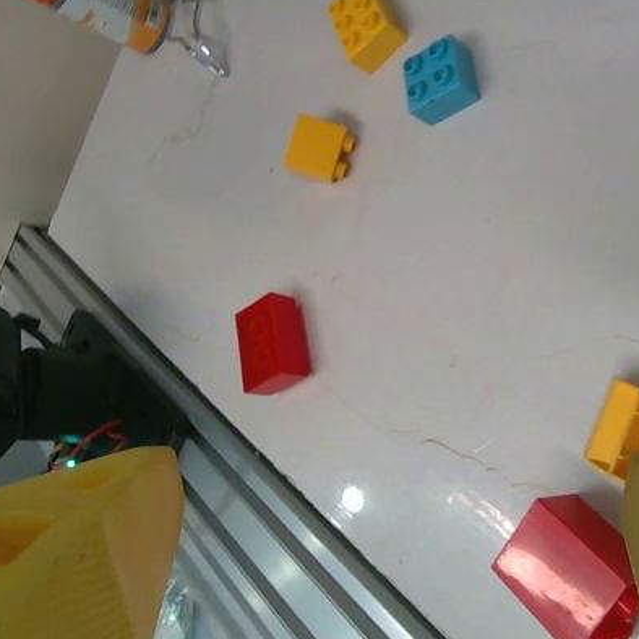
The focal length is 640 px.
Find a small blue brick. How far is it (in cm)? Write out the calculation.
Location: (441, 80)
Edge pixels: (408, 98), (474, 61)
Size in the image = √((474 - 408)² + (98 - 61)²) = 76 px
True size ≈ 3.9 cm
Depth = focal length × true size / size in the image = 640 × 3.9 / 76 = 32.8 cm
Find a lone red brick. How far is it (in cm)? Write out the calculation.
Location: (271, 341)
Edge pixels: (268, 294), (278, 391)
Size in the image = √((278 - 268)² + (391 - 294)²) = 98 px
True size ≈ 5.3 cm
Depth = focal length × true size / size in the image = 640 × 5.3 / 98 = 34.6 cm
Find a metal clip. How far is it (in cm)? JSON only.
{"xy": [195, 34], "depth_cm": 52.2}
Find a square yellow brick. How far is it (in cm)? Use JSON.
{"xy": [367, 23], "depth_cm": 35.8}
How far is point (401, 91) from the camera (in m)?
0.357
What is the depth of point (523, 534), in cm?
22.0
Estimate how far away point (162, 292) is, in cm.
46.9
